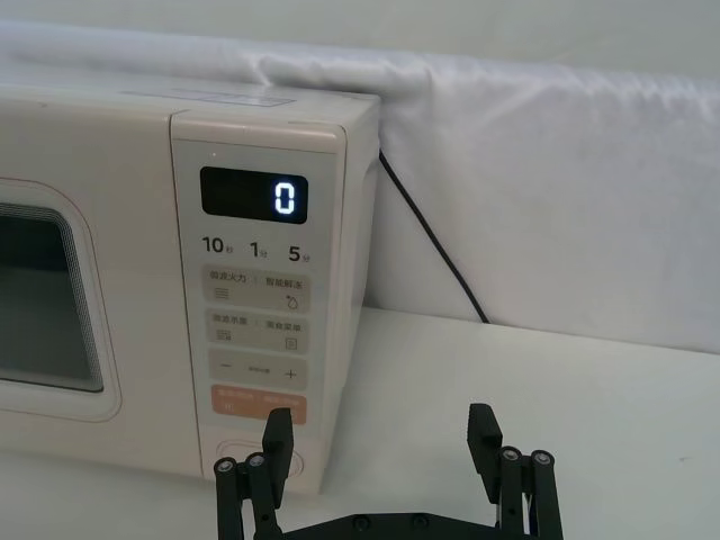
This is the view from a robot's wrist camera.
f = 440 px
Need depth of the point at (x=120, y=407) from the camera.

29 cm

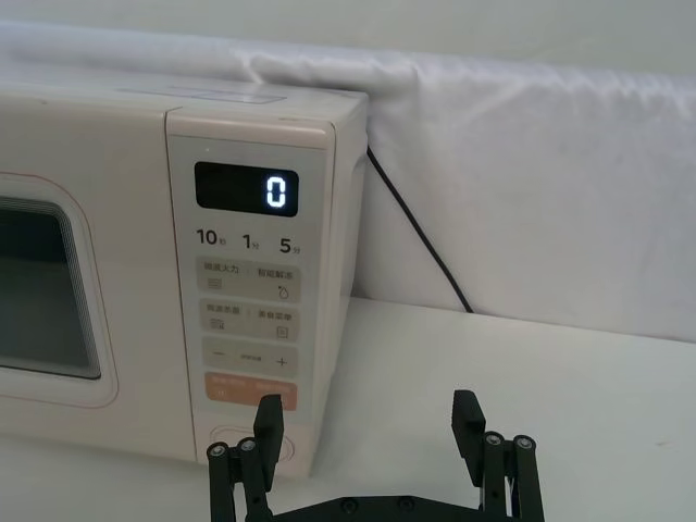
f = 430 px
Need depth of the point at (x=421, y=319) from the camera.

55 cm

